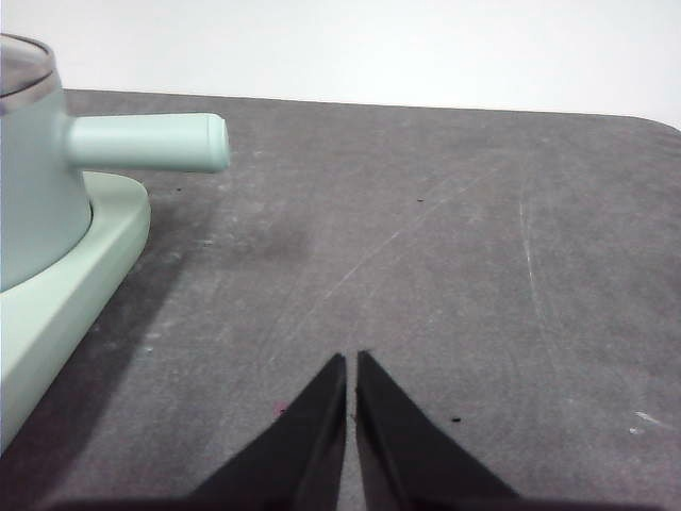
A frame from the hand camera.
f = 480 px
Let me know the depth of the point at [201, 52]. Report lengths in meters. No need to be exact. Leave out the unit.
0.66

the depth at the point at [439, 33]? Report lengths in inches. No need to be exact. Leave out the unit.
25

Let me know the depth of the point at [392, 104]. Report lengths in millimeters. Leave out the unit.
691

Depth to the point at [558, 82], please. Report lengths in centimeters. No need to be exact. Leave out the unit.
67

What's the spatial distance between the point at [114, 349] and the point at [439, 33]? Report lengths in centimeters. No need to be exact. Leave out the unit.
56

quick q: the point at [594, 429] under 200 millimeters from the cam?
No.

